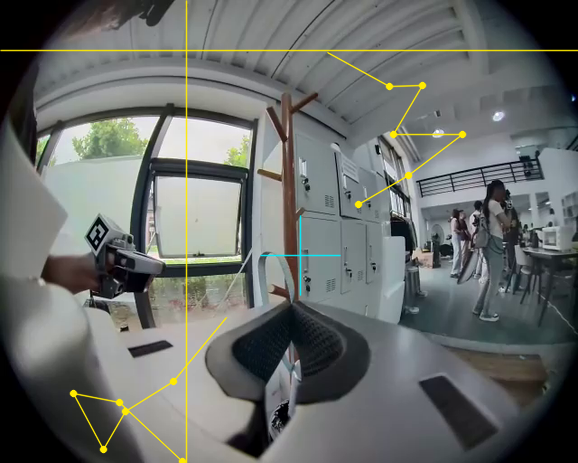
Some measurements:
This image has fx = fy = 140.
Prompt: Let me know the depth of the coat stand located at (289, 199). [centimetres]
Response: 32.4

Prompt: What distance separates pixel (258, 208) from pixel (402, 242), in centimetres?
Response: 153.3

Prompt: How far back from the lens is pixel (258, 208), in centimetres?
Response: 105.1

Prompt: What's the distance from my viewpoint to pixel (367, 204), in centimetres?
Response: 97.0

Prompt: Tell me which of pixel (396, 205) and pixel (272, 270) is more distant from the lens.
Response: pixel (396, 205)

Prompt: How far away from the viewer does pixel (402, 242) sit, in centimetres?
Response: 125.7

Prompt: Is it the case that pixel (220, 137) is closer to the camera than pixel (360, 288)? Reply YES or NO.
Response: NO

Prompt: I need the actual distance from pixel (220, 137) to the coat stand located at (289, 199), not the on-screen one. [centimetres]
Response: 142.6

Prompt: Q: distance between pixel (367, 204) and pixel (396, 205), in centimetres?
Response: 406.9

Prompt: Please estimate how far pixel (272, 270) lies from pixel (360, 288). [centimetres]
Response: 62.8

